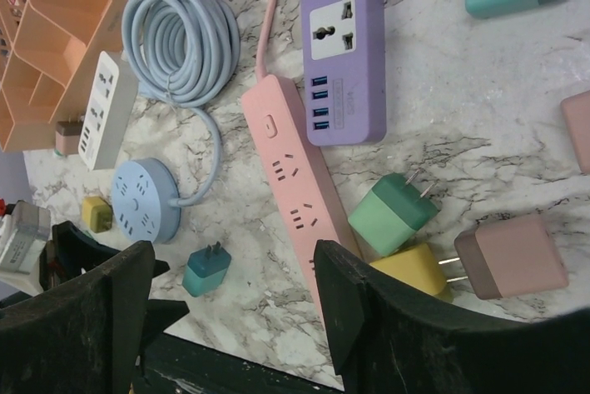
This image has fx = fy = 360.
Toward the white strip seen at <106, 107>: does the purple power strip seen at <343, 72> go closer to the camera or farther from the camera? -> farther
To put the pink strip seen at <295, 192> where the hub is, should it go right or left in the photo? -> left
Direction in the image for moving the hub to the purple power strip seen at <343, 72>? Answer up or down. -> up
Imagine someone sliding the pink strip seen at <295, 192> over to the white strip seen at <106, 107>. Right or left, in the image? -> left
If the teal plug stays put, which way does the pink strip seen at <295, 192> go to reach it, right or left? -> left
